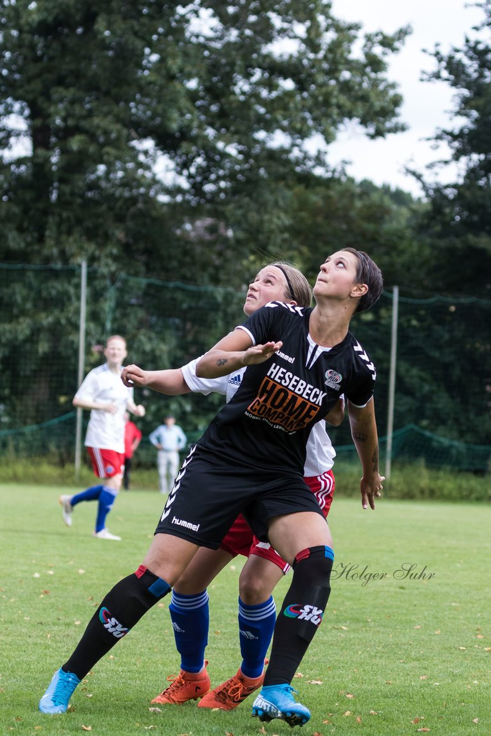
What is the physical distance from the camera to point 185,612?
27.6 feet

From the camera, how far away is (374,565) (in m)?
17.6

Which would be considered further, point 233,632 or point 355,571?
point 355,571

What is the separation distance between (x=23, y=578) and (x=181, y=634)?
636cm

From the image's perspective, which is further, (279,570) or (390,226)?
(390,226)

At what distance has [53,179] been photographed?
45209 mm

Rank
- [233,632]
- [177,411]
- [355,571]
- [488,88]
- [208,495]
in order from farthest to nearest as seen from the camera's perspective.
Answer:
[488,88] > [177,411] > [355,571] > [233,632] > [208,495]

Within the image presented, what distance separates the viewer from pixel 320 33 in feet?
156

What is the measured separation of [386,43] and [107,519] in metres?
25.9

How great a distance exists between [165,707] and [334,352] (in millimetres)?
1585

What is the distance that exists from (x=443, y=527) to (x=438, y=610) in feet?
42.7

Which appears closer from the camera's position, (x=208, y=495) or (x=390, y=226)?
(x=208, y=495)

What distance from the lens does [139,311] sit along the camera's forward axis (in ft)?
134

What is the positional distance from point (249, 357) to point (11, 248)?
3732 cm

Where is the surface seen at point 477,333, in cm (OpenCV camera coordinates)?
(494, -73, 4351)

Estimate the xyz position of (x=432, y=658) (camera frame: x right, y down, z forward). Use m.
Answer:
(0.95, 1.48, 10.42)

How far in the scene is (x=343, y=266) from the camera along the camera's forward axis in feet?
26.5

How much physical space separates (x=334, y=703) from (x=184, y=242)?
39900 millimetres

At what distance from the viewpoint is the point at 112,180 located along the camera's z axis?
45304 mm

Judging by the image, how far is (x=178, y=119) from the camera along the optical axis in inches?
1722

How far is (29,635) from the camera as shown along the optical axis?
35.1 ft

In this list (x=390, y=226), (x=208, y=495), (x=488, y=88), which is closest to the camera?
(x=208, y=495)

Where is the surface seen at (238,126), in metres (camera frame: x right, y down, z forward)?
(-0.16, -5.55, 47.03)
